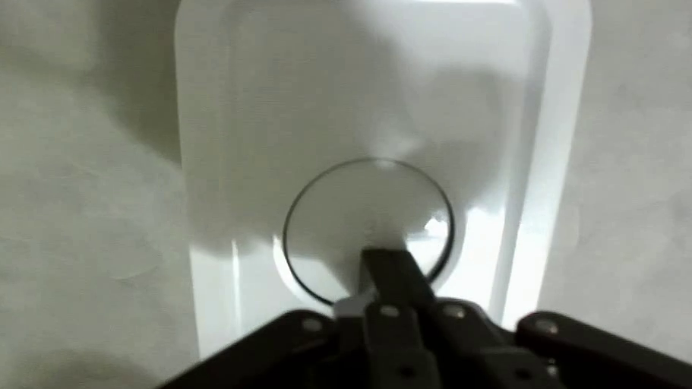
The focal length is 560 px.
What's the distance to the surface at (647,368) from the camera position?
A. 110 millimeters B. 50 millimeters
A.
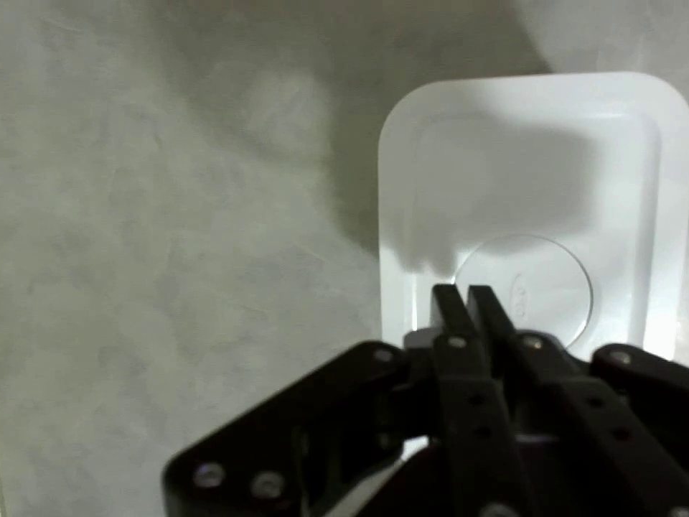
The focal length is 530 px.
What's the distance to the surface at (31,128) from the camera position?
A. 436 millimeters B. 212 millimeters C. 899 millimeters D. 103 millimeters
A.
